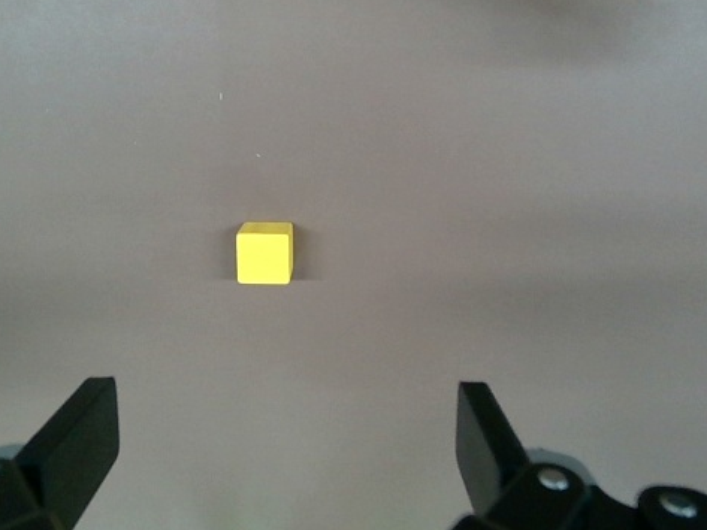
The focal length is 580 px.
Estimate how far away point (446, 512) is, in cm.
65.0
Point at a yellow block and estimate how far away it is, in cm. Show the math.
Position in the image: (265, 244)
Edges: (236, 253), (292, 253)
Size in pixels = 292 - 236 = 56 px
Real size ~ 5.2 cm
Distance from the camera = focal length * real size / size in pixels = 580 * 5.2 / 56 = 53.9 cm
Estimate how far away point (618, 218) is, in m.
0.585
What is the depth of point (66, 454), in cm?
12.1
